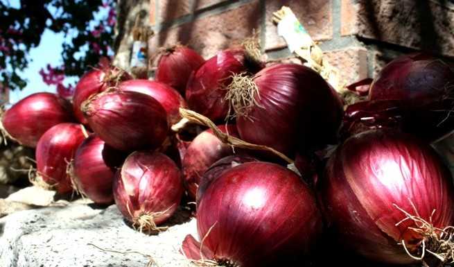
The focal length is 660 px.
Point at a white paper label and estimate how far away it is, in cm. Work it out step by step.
Location: (293, 32)
Endpoints: (283, 18), (304, 46)
Size in pixels = sqrt((304 - 283)^2 + (46 - 18)^2) = 35 px
Physical size ≈ 3.6 cm
Depth = focal length * physical size / size in pixels = 660 * 3.6 / 35 = 67.9 cm
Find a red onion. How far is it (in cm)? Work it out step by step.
Location: (287, 108)
Endpoints: (227, 97), (341, 116)
Size in pixels = sqrt((341 - 227)^2 + (116 - 97)^2) = 116 px
Physical size ≈ 9.1 cm
Depth = focal length * physical size / size in pixels = 660 * 9.1 / 116 = 51.8 cm
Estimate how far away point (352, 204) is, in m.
0.450
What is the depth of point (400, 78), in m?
0.522
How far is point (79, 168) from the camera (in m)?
0.646
